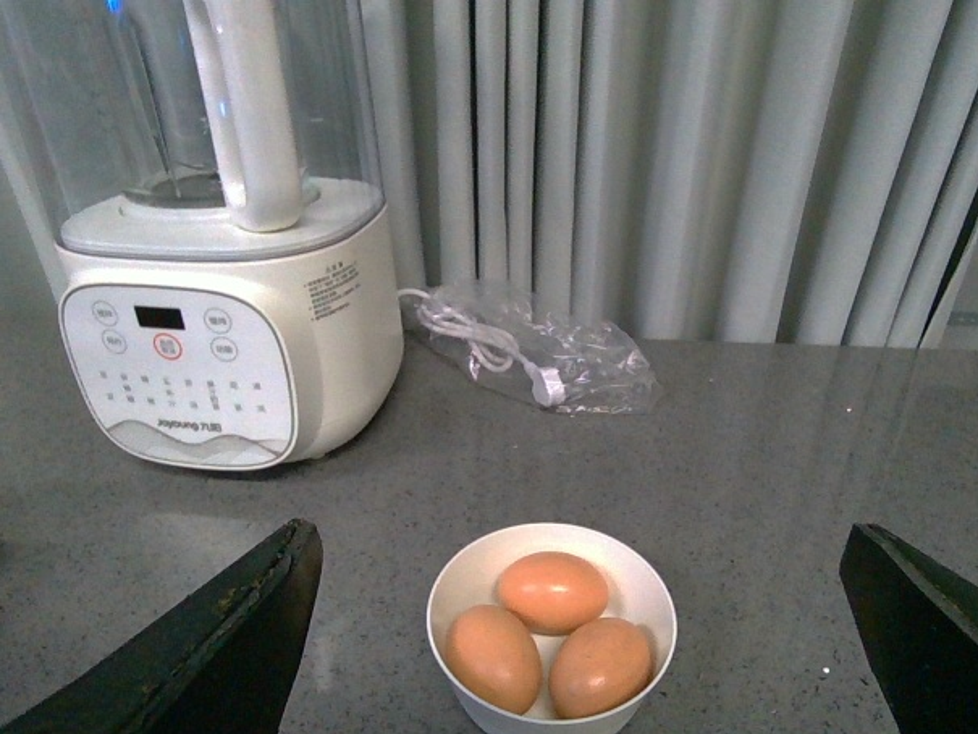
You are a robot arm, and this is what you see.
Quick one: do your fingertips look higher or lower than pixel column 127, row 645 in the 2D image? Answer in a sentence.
The fingertips are higher in the 2D image.
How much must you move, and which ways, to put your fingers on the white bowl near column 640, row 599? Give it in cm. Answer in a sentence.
The displacement from the fingertips to the white bowl near column 640, row 599 in the end-effector frame is 5.4 cm to the right, 18.5 cm down and 15.8 cm forward.
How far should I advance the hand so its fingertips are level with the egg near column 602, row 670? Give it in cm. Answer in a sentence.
To be level with the egg near column 602, row 670, the gripper must still advance 10.7 cm.
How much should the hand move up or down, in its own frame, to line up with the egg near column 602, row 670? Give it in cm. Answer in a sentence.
In the gripper frame, the vertical correction needed to align with the egg near column 602, row 670 is 17.4 cm down.
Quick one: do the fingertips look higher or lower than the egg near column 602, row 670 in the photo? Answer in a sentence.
In the photo, the fingertips appear higher than the egg near column 602, row 670.
